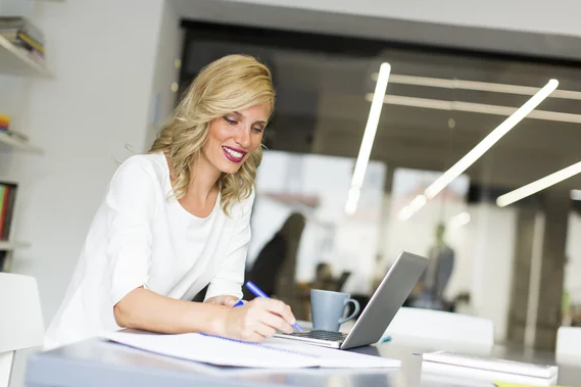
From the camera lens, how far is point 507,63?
4762mm

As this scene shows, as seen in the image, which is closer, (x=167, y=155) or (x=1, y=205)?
(x=167, y=155)

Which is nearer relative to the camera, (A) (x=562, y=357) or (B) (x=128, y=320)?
(B) (x=128, y=320)

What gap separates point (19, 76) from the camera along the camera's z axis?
4085 mm

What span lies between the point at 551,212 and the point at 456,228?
0.62 meters

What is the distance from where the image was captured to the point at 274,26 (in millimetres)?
4653

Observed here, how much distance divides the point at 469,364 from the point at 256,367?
445 millimetres

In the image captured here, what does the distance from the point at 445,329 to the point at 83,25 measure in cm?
273

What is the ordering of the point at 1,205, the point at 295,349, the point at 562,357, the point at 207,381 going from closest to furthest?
the point at 207,381 < the point at 295,349 < the point at 562,357 < the point at 1,205

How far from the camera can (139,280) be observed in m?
1.49

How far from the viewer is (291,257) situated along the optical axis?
4708 mm

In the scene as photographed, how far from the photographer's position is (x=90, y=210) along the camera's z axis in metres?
4.11

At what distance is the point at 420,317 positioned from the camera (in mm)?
2693

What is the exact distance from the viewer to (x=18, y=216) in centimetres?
409

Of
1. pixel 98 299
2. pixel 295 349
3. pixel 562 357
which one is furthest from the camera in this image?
pixel 562 357

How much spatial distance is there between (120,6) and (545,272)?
10.1ft

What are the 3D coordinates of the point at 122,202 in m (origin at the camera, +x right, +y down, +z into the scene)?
(-0.36, 0.02, 1.60)

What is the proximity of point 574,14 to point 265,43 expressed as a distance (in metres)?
1.87

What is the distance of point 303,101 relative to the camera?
188 inches

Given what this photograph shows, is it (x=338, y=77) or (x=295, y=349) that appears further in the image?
(x=338, y=77)

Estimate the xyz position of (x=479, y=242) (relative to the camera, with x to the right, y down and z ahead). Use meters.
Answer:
(1.20, 0.31, 4.72)

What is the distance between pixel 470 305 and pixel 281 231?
50.6 inches

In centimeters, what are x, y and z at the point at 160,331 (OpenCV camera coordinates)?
(-24, 26, 137)
